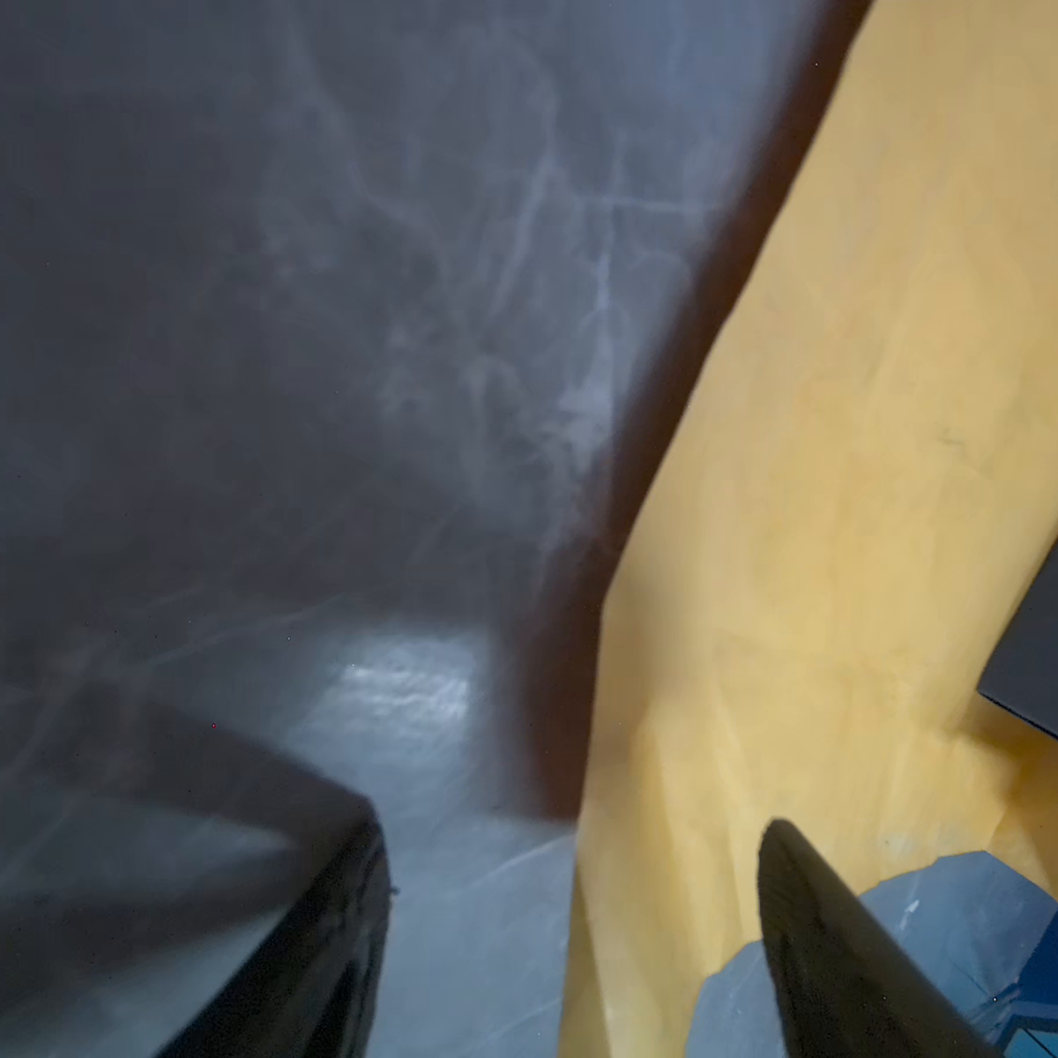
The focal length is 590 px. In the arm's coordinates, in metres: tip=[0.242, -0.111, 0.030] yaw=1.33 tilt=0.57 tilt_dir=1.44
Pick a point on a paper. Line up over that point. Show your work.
Paper: pixel (1018, 233)
Going straight down, the gripper lands at: (529, 778)
Offset right in the picture ≈ 0.115 m
Offset up in the picture ≈ 0.086 m
Picture right, in the arm's axes = (cos(yaw), sin(yaw)) = (cos(1.33), sin(1.33)) = (0.238, 0.971)
Picture up, in the arm's axes = (-sin(yaw), cos(yaw)) = (-0.971, 0.238)
Move = offset right × picture right + offset up × picture up = 0.115 × (0.238, 0.971) + 0.086 × (-0.971, 0.238) = (-0.056, 0.132) m
New position = tip + move = (0.242, -0.111) + (-0.056, 0.132) = (0.186, 0.021) m
Length of the move = √((-0.056)² + 0.132²) = 0.143 m
Lined up before the move (within 0.02 m)? 0.143 ≥ 0.02, so no
